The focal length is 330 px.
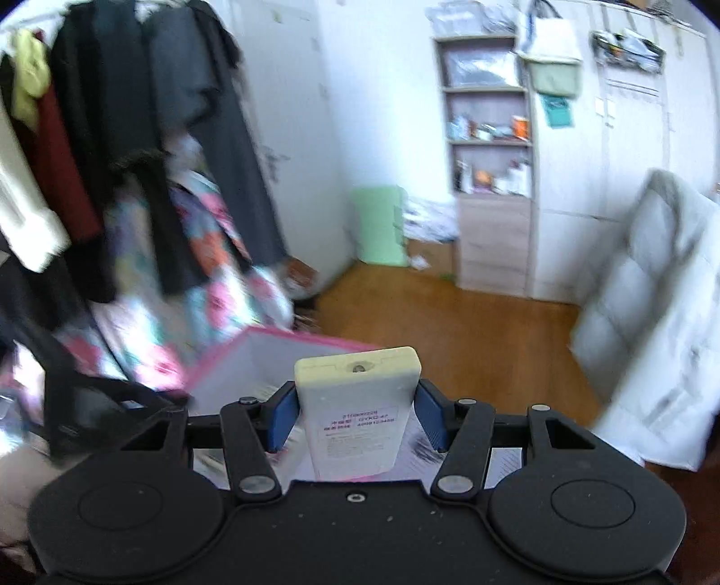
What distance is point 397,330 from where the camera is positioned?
5.866 ft

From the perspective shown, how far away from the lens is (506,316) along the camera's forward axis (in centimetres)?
174.1

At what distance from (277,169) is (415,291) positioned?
1117 mm

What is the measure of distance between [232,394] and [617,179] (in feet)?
6.134

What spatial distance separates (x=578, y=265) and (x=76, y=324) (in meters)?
2.207

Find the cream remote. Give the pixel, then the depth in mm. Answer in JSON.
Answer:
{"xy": [358, 416], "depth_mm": 128}

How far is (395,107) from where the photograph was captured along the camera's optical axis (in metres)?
1.874

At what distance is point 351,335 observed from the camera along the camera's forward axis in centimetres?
180.9

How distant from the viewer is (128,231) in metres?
0.766

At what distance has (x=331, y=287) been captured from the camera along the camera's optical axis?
2.304m

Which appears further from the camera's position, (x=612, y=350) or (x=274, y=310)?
(x=274, y=310)

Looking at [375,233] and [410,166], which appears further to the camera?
[375,233]

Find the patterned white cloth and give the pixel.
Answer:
(423, 446)

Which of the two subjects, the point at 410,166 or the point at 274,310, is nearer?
the point at 274,310

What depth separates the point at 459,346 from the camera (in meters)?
1.592

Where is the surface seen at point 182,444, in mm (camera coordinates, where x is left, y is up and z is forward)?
(42, -32, 69)

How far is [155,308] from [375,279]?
1667 mm

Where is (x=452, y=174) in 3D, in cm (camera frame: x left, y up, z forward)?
(-54.8, 78.7, 174.5)

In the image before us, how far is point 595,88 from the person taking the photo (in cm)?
102.2
